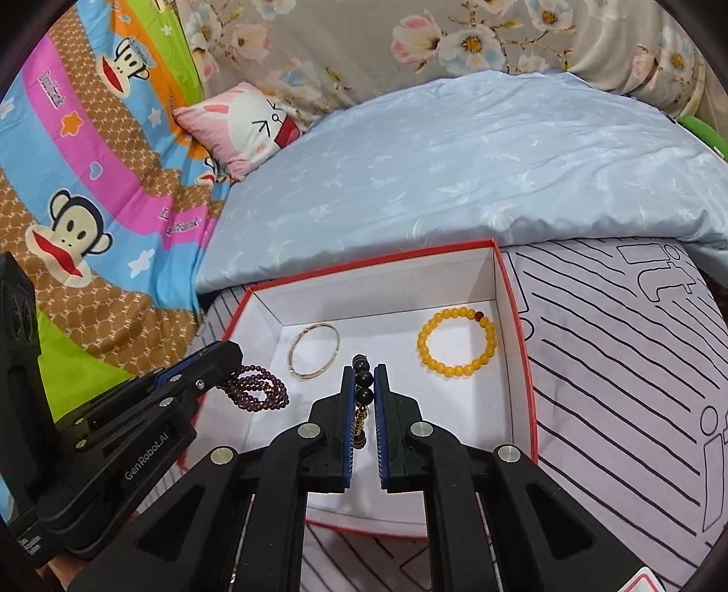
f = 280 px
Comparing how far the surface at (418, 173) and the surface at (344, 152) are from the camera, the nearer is the surface at (418, 173).
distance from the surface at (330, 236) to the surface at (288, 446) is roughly 11 inches
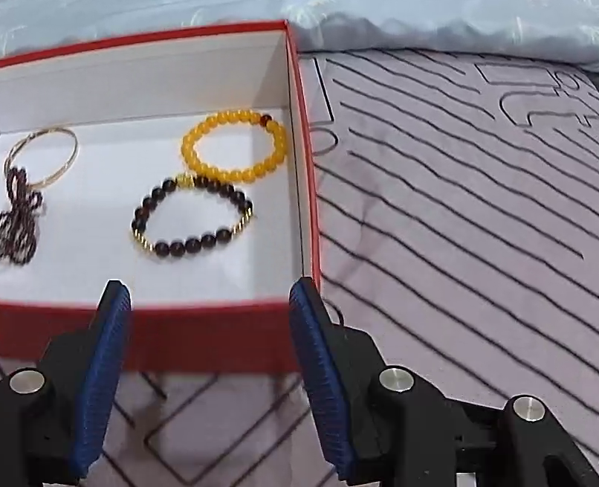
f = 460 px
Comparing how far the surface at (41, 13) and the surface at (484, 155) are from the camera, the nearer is the surface at (484, 155).
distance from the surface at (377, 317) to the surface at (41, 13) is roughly 15 inches
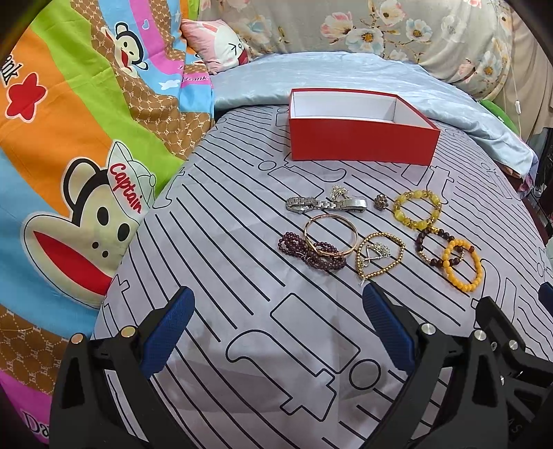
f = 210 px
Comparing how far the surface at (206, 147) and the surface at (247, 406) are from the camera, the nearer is the surface at (247, 406).
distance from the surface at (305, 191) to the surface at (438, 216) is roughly 7 inches
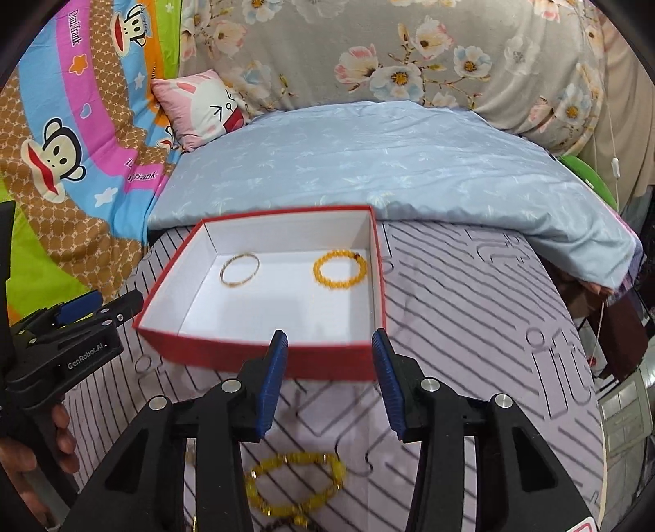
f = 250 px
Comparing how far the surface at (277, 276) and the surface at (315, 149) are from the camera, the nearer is the surface at (277, 276).
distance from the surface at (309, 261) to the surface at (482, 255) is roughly 9 inches
